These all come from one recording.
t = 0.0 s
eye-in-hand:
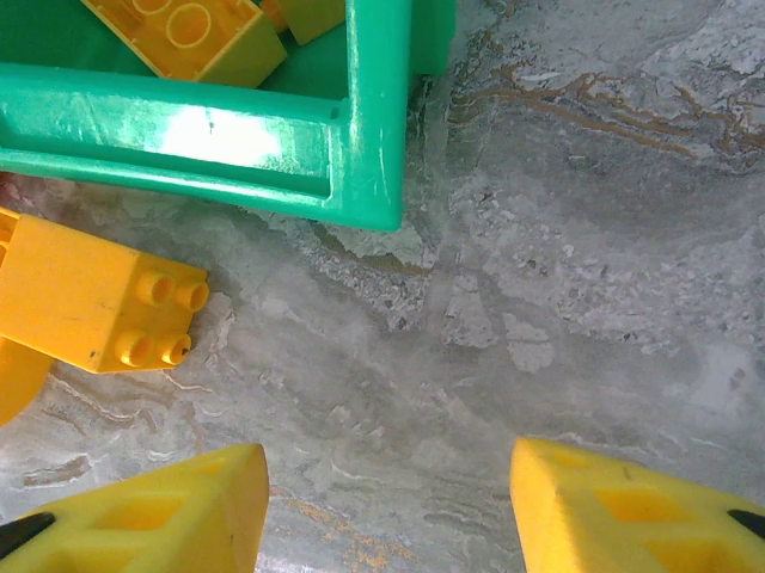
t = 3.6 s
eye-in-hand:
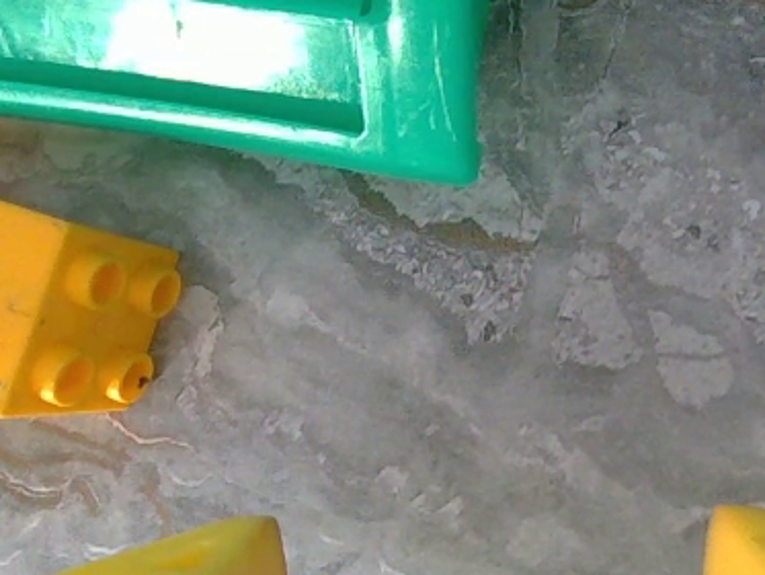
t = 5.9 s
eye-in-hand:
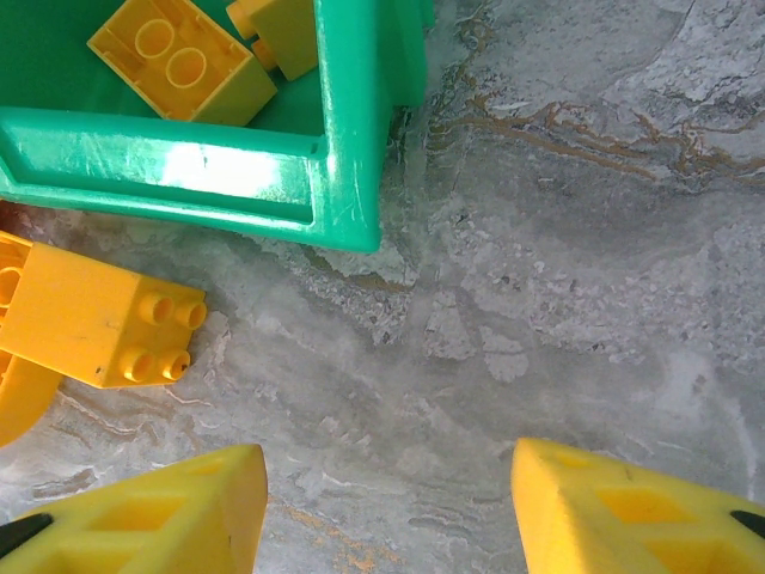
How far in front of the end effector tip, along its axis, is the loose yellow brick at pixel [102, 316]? 0.040 m
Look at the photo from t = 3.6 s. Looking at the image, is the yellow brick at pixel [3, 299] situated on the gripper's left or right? left
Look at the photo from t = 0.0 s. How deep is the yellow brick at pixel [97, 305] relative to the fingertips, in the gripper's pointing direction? 0.032 m
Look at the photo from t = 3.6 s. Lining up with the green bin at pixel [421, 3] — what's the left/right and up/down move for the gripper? 0.009 m left; 0.057 m up
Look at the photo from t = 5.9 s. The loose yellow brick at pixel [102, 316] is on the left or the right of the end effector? left
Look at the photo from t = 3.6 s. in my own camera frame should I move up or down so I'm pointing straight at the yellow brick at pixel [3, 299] up
